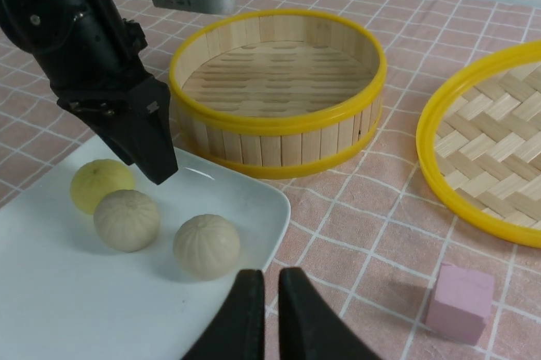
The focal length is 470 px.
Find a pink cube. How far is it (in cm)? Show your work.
Location: (463, 289)
Opposite edges: (452, 338), (470, 269)
Size in pixels = sqrt((470 - 452)**2 + (338 - 269)**2) = 71 px
Actual size ~ 4.8 cm
Depth = focal length * actual size / size in pixels = 470 * 4.8 / 71 = 31.8 cm
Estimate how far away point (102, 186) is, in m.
0.405
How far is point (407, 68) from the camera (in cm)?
56.9
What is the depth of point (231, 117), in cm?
41.6
